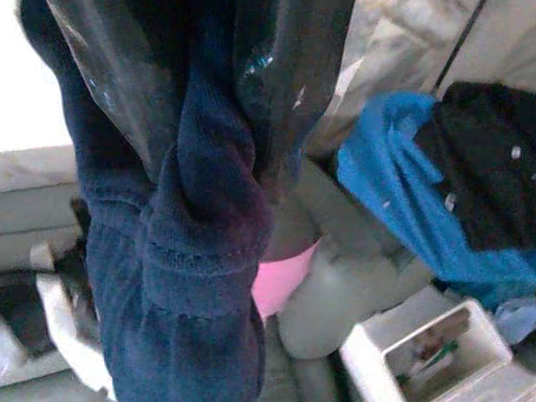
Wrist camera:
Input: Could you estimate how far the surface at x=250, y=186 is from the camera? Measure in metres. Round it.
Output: 0.06 m.
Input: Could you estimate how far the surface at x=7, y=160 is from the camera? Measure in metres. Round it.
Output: 1.00 m.
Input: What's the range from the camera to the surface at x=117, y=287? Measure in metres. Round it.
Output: 0.09 m.
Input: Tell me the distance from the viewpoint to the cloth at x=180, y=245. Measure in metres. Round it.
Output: 0.06 m.
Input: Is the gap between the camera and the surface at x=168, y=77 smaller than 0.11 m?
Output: Yep.
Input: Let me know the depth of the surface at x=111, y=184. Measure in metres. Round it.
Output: 0.10 m.
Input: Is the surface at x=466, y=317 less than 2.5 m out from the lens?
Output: Yep.
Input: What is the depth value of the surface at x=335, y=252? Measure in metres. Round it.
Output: 1.02 m.
